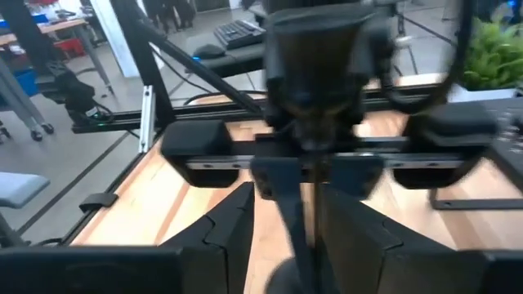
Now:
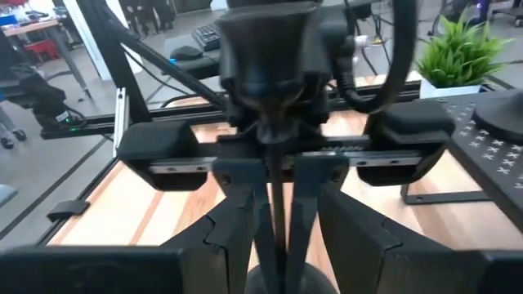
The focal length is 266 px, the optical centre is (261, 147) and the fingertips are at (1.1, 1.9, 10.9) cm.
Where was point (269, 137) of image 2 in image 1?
[313, 142]
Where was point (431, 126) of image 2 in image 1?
[473, 129]
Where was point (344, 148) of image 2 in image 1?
[380, 149]
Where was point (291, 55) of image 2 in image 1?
[341, 61]
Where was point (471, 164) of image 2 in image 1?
[512, 170]
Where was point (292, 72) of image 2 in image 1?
[341, 77]
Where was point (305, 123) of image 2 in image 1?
[340, 124]
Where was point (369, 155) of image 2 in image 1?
[406, 157]
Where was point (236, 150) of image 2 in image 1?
[272, 149]
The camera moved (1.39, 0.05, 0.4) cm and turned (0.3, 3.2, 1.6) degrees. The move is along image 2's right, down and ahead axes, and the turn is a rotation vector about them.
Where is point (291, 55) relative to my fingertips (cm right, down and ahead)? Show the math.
In image 1: (341, 61)
Lens distortion: small
Without the rotation = (341, 61) rotated by (-0.3, -3.2, -1.6) degrees = (323, 62)
Disparity in x = 323 - 291 = 32 px
Pixels from centre = 323 - 261 = 62 px
Depth = (focal length · move right - pixels from centre · move ahead) / disparity = (266 · 1.39 - 62 · 0.4) / 32 = (369.74 - 24.8) / 32 = 344.94 / 32 = 10.8 cm
Right of the camera = (x - centre x) · depth / focal length = (291 - 261) · 10.8 / 266 = 1.2 cm
Down from the camera = (y - centre y) · depth / focal length = (55 - 147) · 10.8 / 266 = -3.7 cm
Offset = (right, down, depth) - fingertips = (1.2, -3.7, 10.8) - (1.1, 1.9, 10.9) = (0.1, -5.6, -0.1) cm
Between the fingers? no
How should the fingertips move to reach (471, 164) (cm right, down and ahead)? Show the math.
In image 1: (512, 170)
Lens distortion: small
Without the rotation = (512, 170) rotated by (-0.3, -3.2, -1.6) degrees = (486, 164)
Disparity in x = 486 - 471 = 15 px
Pixels from centre = 486 - 261 = 225 px
Depth = (focal length · move right - pixels from centre · move ahead) / disparity = (266 · 1.39 - 225 · 0.4) / 15 = (369.74 - 90) / 15 = 279.74 / 15 = 18.6 cm
Right of the camera = (x - centre x) · depth / focal length = (471 - 261) · 18.6 / 266 = 14.7 cm
Down from the camera = (y - centre y) · depth / focal length = (164 - 147) · 18.6 / 266 = 1.2 cm
Offset = (right, down, depth) - fingertips = (14.7, 1.2, 18.6) - (1.1, 1.9, 10.9) = (13.6, -0.7, 7.7) cm
Between the fingers? no
